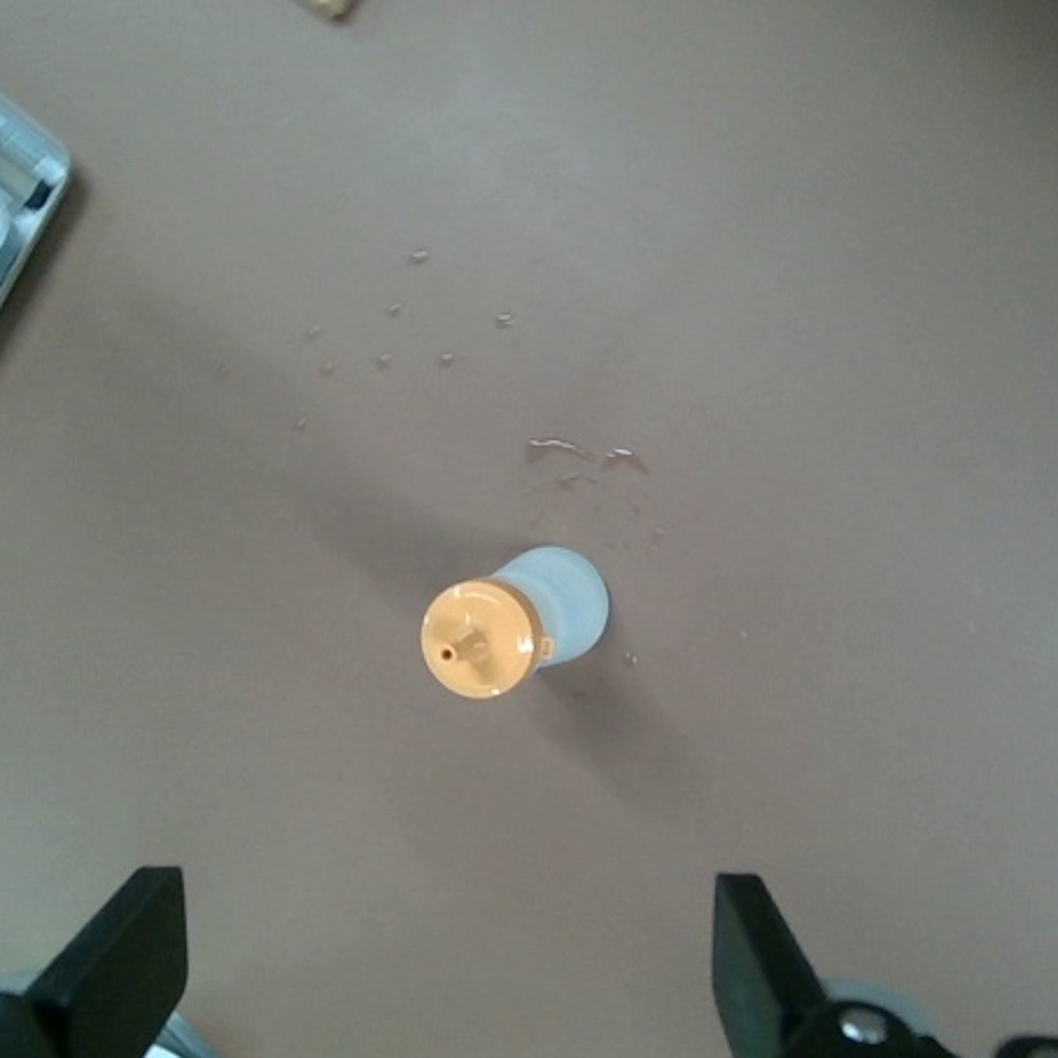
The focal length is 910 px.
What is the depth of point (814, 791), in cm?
52.3
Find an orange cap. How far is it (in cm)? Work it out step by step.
Position in the image: (488, 642)
Edge pixels: (455, 587), (508, 688)
Size in the image = sqrt((508 - 455)^2 + (688 - 587)^2) = 114 px
True size ≈ 5.1 cm
Distance = focal length * true size / size in the image = 910 * 5.1 / 114 = 40.7 cm
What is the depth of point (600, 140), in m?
0.532
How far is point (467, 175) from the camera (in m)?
0.555
